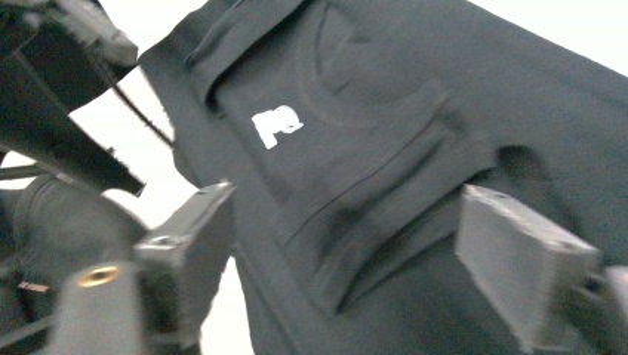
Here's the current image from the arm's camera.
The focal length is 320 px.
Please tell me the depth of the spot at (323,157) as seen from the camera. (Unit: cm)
17.8 centimetres
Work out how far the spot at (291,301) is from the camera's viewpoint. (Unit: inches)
6.6 inches
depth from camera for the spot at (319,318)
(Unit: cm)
16.0 centimetres
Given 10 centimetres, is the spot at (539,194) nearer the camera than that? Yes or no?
No
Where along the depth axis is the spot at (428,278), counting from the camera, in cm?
15.0 centimetres
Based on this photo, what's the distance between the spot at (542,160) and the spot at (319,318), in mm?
131 millimetres
